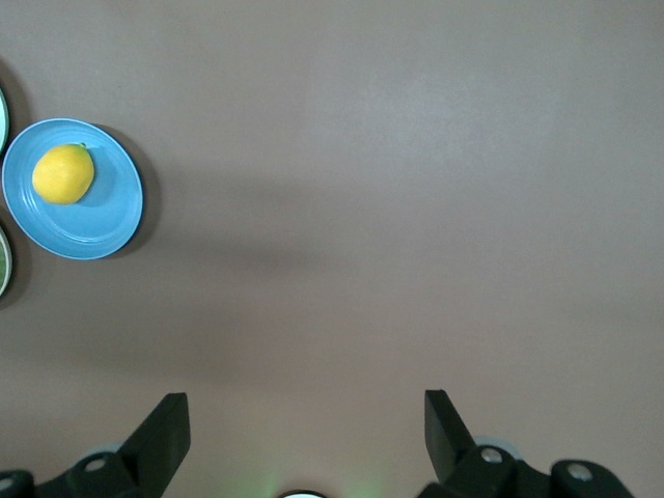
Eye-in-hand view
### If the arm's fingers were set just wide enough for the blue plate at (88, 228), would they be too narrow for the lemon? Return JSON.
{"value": "no"}

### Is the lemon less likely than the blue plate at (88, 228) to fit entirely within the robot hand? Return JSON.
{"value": "no"}

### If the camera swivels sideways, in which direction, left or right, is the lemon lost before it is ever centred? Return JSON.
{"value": "right"}

